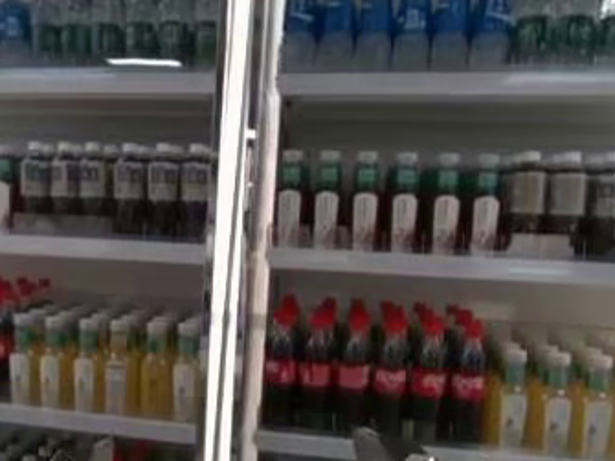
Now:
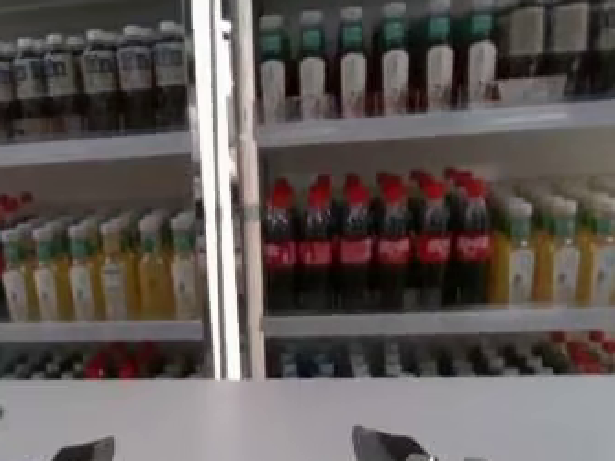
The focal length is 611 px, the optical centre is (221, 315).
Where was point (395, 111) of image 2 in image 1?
[401, 249]
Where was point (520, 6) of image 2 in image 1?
[523, 169]
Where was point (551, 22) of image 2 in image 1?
[551, 187]
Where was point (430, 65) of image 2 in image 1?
[437, 211]
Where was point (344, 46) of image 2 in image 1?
[358, 185]
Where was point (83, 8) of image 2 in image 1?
[124, 119]
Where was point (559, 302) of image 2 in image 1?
[550, 450]
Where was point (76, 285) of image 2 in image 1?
[79, 375]
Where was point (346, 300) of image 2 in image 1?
[339, 423]
